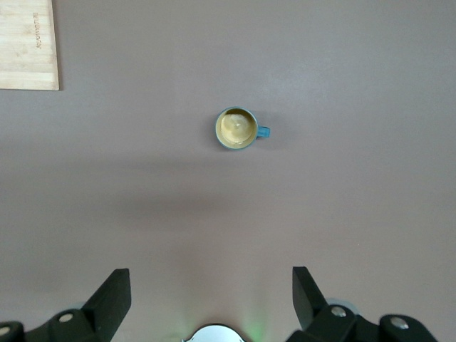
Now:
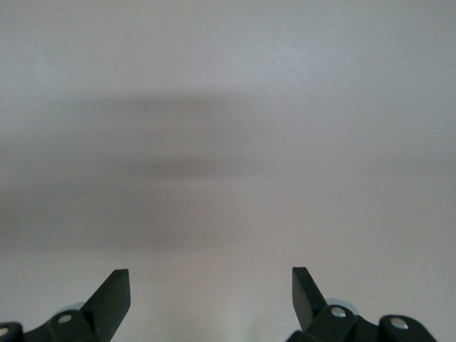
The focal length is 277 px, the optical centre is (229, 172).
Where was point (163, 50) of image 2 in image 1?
[190, 37]
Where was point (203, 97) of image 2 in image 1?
[219, 71]
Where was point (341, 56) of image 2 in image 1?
[324, 38]
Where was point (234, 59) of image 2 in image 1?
[242, 42]
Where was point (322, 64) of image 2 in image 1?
[310, 44]
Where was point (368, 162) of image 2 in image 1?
[351, 123]
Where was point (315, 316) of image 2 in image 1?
on the gripper
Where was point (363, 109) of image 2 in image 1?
[344, 79]
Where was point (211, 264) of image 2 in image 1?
[224, 214]
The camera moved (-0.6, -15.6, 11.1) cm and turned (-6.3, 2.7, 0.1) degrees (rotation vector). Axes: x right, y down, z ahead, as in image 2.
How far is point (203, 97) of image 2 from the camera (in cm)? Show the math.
Match in image 1: (219, 71)
Lens distortion: small
Without the rotation = (219, 71) rotated by (6.3, -2.7, -0.1) degrees = (205, 35)
Shift in y = 35 - 97 = -62 px
Pixels from centre = 35 - 172 = -137 px
Depth = (focal length * move down - pixels from centre * move ahead) / shift = (277 * (-15.6) - (-137) * 11.1) / (-62) = (-4321.2 - (-1520.7)) / (-62) = -2800.5 / (-62) = 45.2 cm
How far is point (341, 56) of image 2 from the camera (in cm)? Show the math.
Match in image 1: (324, 38)
Lens distortion: small
Without the rotation = (324, 38) rotated by (6.3, -2.7, -0.1) degrees = (315, 0)
Shift in y = 0 - 56 = -56 px
Pixels from centre = 0 - 172 = -172 px
Depth = (focal length * move down - pixels from centre * move ahead) / shift = (277 * (-15.6) - (-172) * 11.1) / (-56) = (-4321.2 - (-1909.2)) / (-56) = -2412 / (-56) = 43.1 cm
